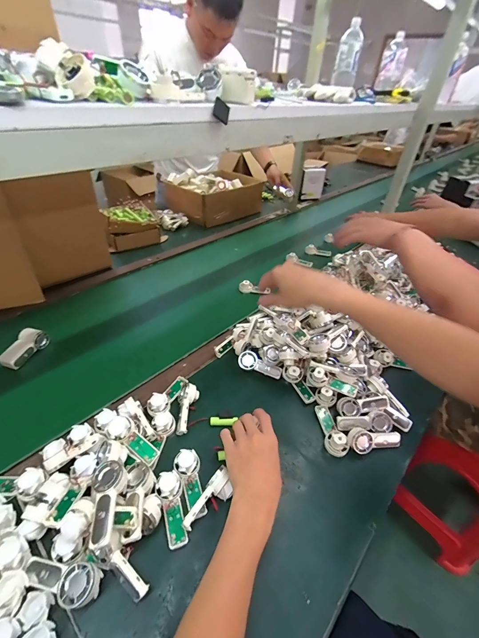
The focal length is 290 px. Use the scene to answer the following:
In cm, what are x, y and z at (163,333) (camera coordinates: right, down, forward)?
(-26.1, 5.1, 98.4)

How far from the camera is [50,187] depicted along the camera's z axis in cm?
63.0

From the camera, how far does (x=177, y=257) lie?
1038mm

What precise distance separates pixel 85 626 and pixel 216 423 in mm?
280

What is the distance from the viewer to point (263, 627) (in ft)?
1.069

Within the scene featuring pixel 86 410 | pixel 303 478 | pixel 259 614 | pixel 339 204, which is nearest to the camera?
pixel 259 614

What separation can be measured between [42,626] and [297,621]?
0.924 ft

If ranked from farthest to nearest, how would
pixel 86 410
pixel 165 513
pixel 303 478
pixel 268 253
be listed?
pixel 268 253, pixel 86 410, pixel 303 478, pixel 165 513

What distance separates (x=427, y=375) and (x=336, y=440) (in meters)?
0.192

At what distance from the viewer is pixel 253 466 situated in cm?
38.6

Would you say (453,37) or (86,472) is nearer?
(86,472)

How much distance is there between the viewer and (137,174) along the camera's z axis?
4.695 feet

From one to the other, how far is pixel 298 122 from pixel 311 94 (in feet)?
0.841

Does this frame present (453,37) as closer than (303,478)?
No

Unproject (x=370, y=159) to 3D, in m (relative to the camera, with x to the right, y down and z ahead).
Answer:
(1.101, -1.348, 2.423)

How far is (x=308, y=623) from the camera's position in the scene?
33.8 centimetres

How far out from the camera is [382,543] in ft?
3.224

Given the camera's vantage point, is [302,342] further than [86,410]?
No

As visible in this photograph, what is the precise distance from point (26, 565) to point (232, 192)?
1.182 m

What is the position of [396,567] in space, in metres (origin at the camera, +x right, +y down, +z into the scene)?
(0.506, 0.804, 0.931)

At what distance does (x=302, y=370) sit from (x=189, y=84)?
0.531 m

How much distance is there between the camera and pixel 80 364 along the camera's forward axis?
68.4 cm

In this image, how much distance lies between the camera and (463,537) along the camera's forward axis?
0.886 metres
